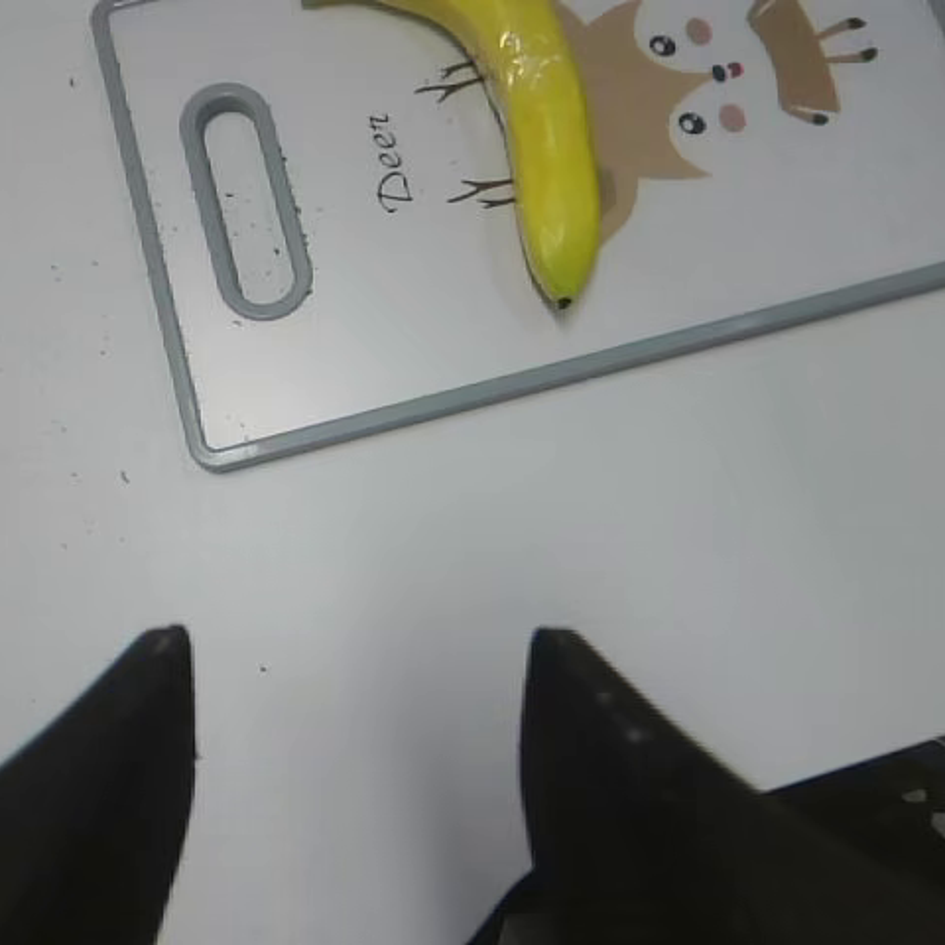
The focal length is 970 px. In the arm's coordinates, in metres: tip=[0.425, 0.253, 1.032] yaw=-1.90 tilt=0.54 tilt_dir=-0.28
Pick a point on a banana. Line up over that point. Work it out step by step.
Banana: at (512, 38)
Going straight down, the gripper lands at: (362, 641)
Error right in the picture ≈ 0.057 m
Error up in the picture ≈ 0.235 m
Picture right, in the arm's axes = (cos(yaw), sin(yaw)) = (cos(-1.90), sin(-1.90)) = (-0.323, -0.946)
Picture up, in the arm's axes = (-sin(yaw), cos(yaw)) = (0.946, -0.323)
Move = error right × picture right + error up × picture up = 0.057 × (-0.323, -0.946) + 0.235 × (0.946, -0.323) = (0.204, -0.130) m
Goal = tip + move = (0.425, 0.253) + (0.204, -0.130) = (0.629, 0.123) m
Distance to move = √(0.204² + (-0.130)²) = 0.242 m
Lined up before the move (within 0.02 m)? 0.242 ≥ 0.02, so no
